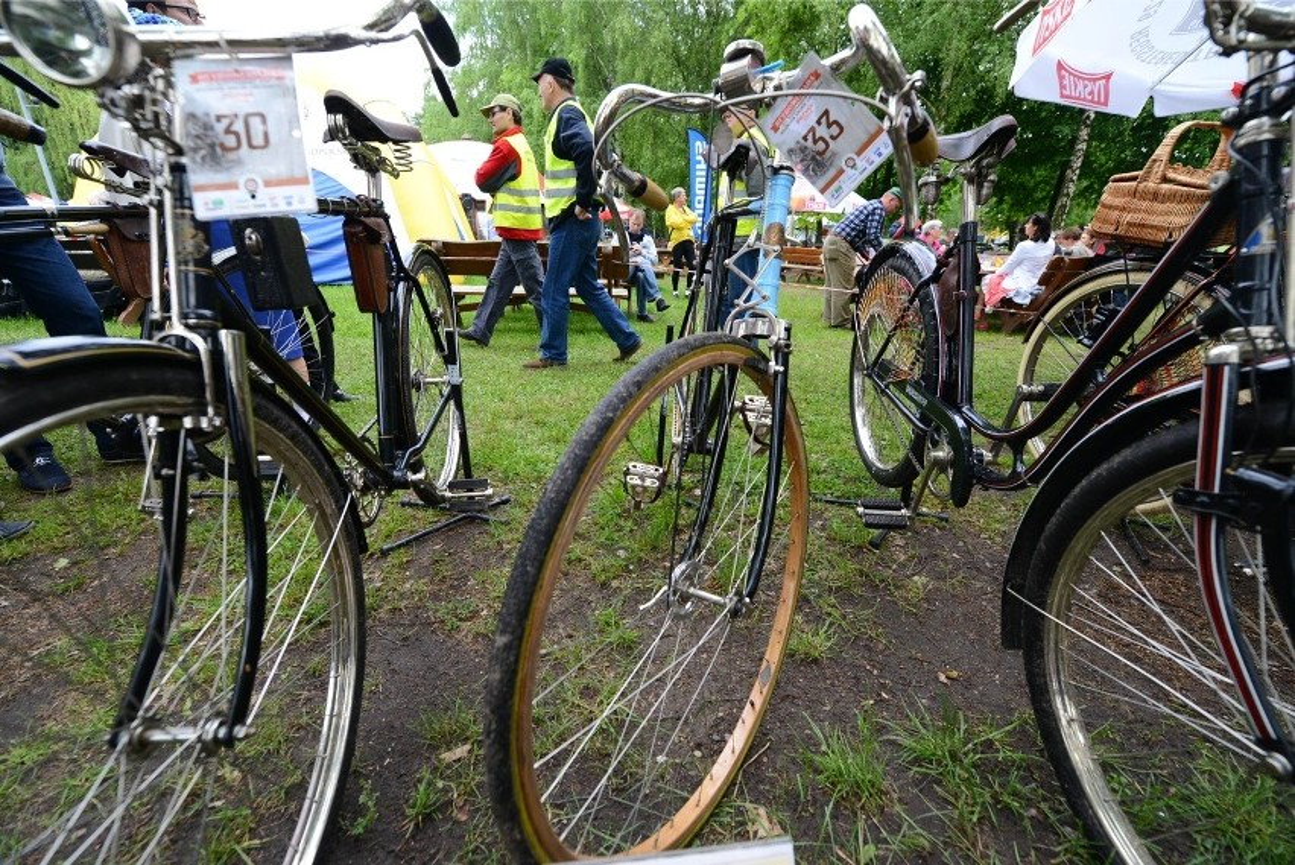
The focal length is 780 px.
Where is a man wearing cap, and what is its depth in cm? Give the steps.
Position in the image: (572, 222)
Endpoints: (560, 58), (566, 362)
Size in pixels = √((566 - 560)² + (362 - 58)²) = 304 px
Physical size ≈ 156.0 cm
Depth = focal length × physical size / size in pixels = 780 × 156.0 / 304 = 400.3 cm
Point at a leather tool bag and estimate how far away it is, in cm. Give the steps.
Position in the image: (368, 260)
Endpoints: (362, 218), (376, 310)
Size in pixels = √((376 - 362)² + (310 - 218)²) = 93 px
Physical size ≈ 20.9 cm
Depth = focal length × physical size / size in pixels = 780 × 20.9 / 93 = 175.3 cm
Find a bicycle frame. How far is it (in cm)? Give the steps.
Position in the image: (1075, 385)
Endpoints: (926, 430), (1236, 205)
Size in pixels = √((1236 - 926)² + (430 - 205)²) = 383 px
Physical size ≈ 77.5 cm
Depth = focal length × physical size / size in pixels = 780 × 77.5 / 383 = 157.8 cm
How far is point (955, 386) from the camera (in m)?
1.951
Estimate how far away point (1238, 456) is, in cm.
106.1
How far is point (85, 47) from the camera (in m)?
0.956
